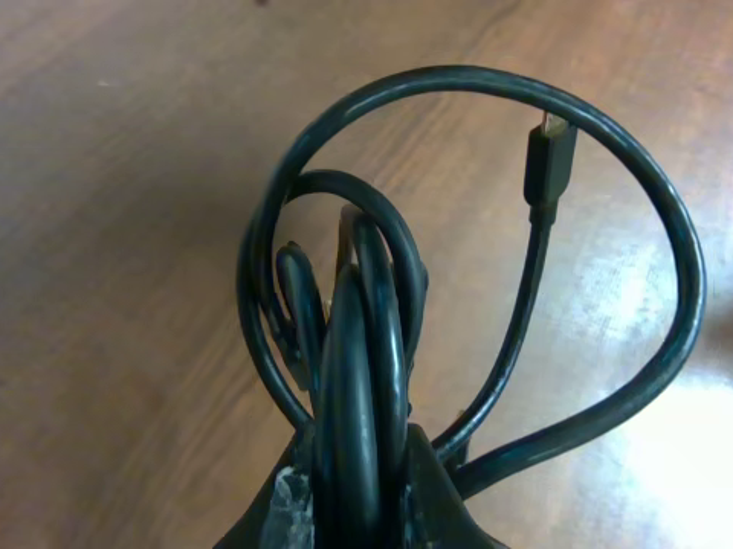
> farther from camera: pixel x=214, y=78 than pixel x=413, y=462?
yes
> What distance separates pixel x=701, y=468 from pixel x=413, y=462 in millimetres?
about 289 mm
> Find the depth of pixel x=242, y=363. Report lengths in millimetres.
about 280 mm
> Ranking pixel x=217, y=121 and pixel x=701, y=468 by distance from the camera, which comes out farther?
pixel x=217, y=121
> i need the depth for pixel x=707, y=86
Report lengths in millimetres.
about 436 mm
